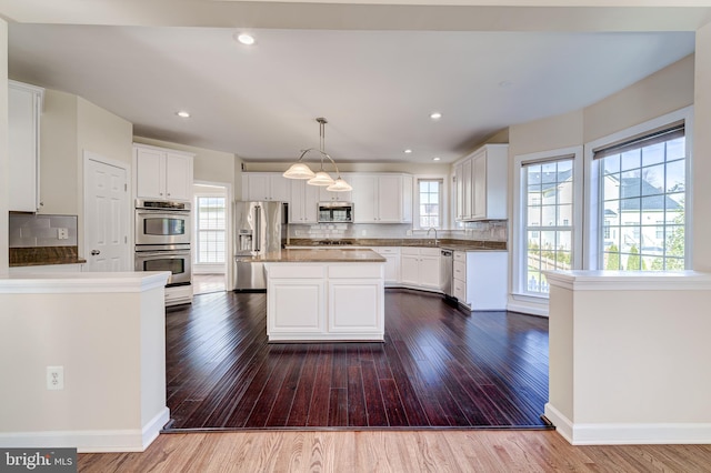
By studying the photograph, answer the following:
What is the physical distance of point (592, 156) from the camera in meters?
3.58

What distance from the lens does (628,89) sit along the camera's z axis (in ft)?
10.2

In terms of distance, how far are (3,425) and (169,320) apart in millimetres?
2375

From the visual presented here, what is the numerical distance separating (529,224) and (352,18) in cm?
364

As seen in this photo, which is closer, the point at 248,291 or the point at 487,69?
the point at 487,69

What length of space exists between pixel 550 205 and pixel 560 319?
281cm

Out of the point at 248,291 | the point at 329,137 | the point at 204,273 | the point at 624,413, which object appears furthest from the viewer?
the point at 204,273

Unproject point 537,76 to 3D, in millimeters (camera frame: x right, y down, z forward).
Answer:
(1657, -1464, 2814)

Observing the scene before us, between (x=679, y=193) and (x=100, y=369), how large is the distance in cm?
441

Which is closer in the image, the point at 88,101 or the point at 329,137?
the point at 88,101

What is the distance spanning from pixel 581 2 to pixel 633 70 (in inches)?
69.5

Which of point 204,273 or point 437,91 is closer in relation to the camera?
point 437,91

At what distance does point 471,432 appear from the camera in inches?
68.1

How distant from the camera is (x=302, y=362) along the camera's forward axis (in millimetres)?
2668

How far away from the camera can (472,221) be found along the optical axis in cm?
525

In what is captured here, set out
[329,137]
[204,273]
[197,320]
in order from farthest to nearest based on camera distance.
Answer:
[204,273] → [329,137] → [197,320]

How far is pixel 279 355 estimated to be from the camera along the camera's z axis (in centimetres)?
282

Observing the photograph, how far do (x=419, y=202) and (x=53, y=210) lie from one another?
548 centimetres

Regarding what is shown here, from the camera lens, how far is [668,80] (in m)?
2.70

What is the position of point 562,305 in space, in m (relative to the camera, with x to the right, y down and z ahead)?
(1.17, 0.39, 1.74)

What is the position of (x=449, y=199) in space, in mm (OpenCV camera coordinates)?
(1930, -765, 6344)

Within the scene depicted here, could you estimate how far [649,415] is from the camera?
65.6 inches

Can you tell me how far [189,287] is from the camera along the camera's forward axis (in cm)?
473
